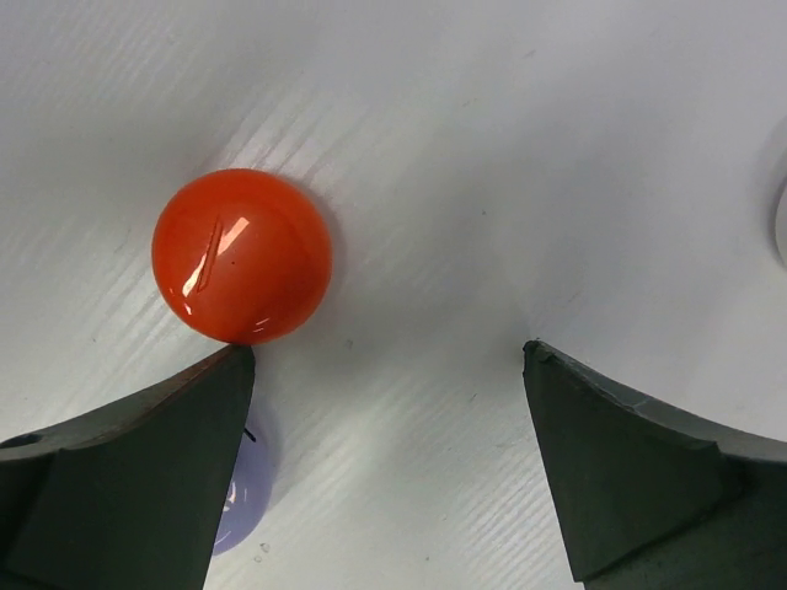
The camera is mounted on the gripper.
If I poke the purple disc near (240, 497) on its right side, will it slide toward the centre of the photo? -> no
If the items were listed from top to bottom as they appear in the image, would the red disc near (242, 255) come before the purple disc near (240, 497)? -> yes
